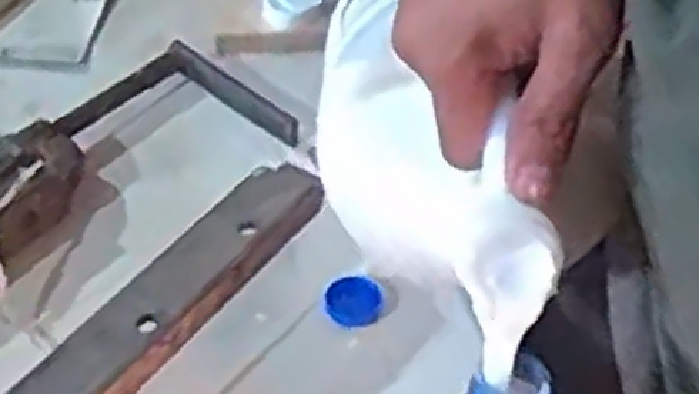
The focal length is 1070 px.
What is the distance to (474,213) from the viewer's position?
48.0cm

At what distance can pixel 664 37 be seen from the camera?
13.59 inches

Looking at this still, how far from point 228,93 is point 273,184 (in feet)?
0.469

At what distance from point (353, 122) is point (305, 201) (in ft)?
0.316

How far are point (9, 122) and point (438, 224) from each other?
0.353 m

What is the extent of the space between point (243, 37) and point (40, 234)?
22.6 cm

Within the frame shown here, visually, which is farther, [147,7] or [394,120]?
[147,7]

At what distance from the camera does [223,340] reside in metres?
0.571

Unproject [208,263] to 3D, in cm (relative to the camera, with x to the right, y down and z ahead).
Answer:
(-7.2, 3.4, 54.9)

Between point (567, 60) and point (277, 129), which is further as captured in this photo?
point (277, 129)

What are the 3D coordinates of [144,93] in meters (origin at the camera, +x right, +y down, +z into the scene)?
(-0.137, -0.069, 0.709)

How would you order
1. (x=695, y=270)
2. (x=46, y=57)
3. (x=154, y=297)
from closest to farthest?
(x=695, y=270) < (x=154, y=297) < (x=46, y=57)

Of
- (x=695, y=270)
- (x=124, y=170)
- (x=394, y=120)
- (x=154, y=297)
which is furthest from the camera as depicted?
(x=124, y=170)

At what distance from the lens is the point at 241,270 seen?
546mm

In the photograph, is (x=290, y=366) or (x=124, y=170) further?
(x=124, y=170)

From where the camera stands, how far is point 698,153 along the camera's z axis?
1.086 feet

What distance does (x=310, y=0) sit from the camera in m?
0.779

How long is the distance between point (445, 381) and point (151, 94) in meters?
0.286

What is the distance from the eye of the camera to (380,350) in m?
0.579

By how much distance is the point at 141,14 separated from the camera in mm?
785

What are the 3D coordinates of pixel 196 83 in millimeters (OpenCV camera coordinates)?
(-105, -77, 723)

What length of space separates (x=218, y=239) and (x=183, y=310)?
0.053 m

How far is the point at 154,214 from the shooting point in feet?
2.104
